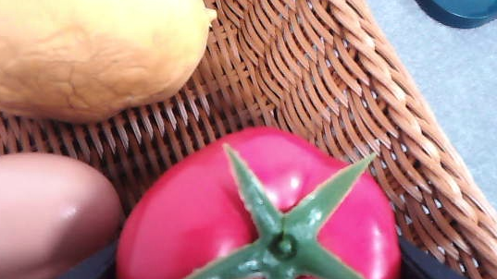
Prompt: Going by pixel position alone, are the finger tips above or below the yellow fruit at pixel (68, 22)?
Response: The finger tips appear below the yellow fruit at pixel (68, 22) in the image.

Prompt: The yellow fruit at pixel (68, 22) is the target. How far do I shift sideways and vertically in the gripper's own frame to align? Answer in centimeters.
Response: Shift 6.1 centimeters to the left and 6.1 centimeters up.

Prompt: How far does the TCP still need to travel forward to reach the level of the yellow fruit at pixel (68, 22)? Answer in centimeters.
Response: About 3.3 centimeters, forward only.

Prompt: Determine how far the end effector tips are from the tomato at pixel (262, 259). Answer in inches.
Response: Distance is 0.9 inches.

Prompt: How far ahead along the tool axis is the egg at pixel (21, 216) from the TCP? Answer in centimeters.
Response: It's 1.3 centimeters.

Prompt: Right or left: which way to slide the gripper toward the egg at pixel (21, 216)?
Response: Looks like left.

